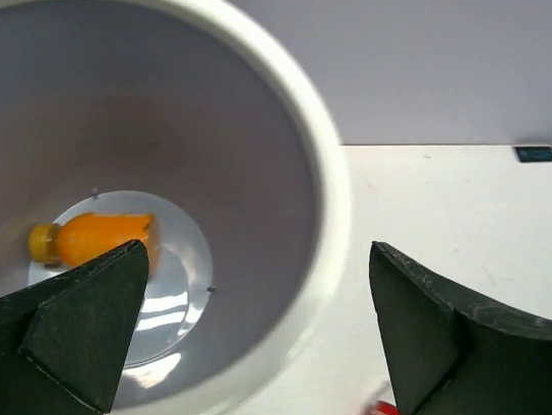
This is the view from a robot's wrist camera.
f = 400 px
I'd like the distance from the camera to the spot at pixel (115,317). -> 11.9 cm.
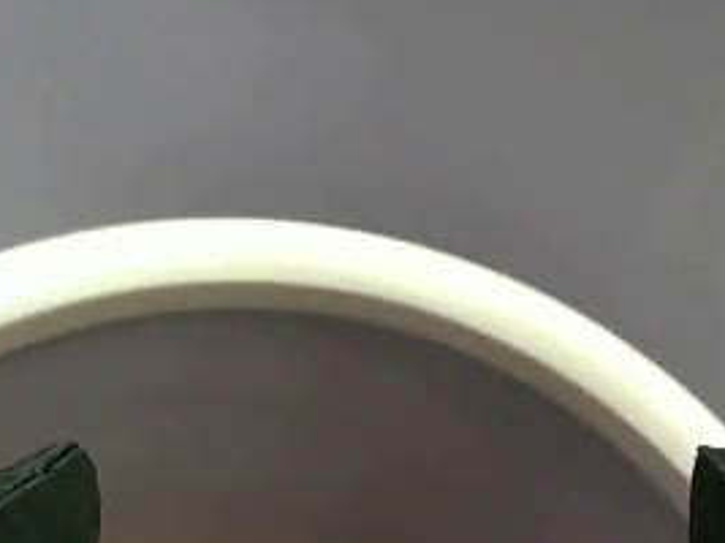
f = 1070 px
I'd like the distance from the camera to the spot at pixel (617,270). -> 29.0 cm.
